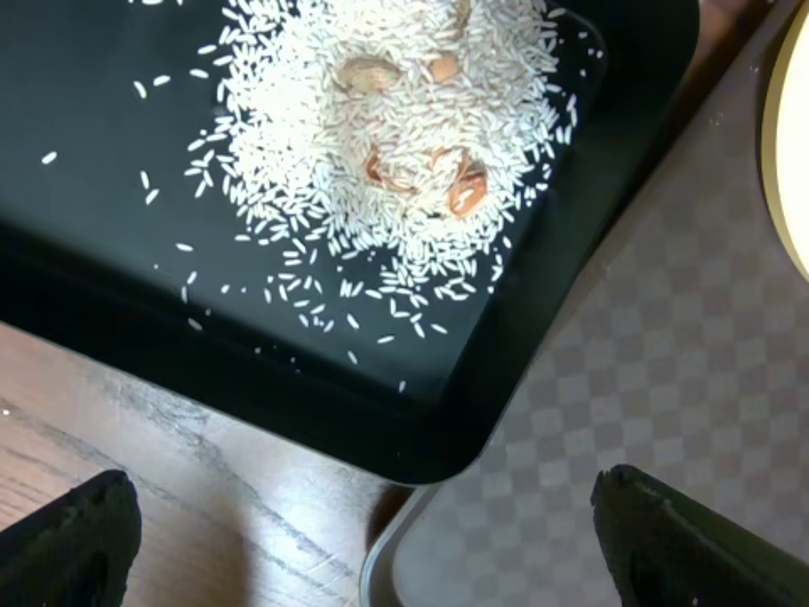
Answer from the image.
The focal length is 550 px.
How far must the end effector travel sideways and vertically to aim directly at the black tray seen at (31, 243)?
Left: 0.127 m, up: 0.002 m

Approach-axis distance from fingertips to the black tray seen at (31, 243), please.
Approximately 0.126 m

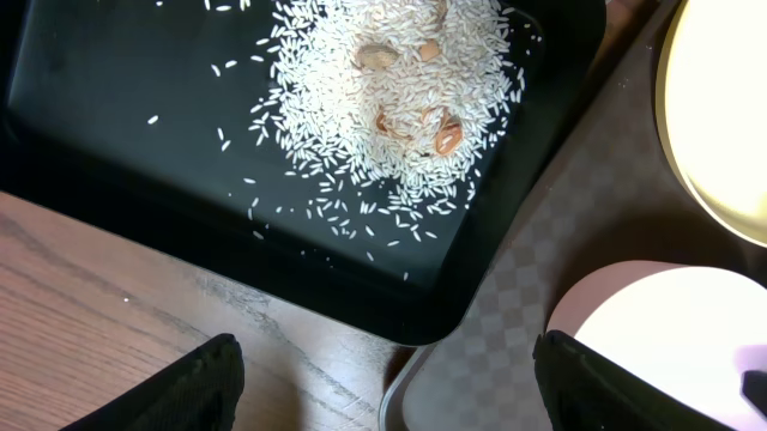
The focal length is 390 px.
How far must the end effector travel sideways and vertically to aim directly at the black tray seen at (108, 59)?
Left: 0.142 m, up: 0.058 m

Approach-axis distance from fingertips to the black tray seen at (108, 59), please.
Approximately 0.141 m

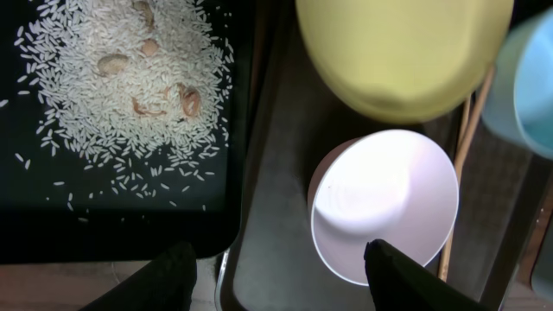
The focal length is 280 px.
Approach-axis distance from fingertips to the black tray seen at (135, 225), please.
Approximately 0.094 m

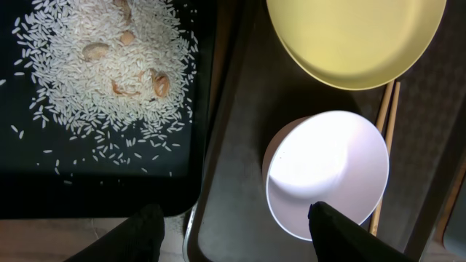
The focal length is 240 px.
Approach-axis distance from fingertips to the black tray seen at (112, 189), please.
Approximately 0.093 m

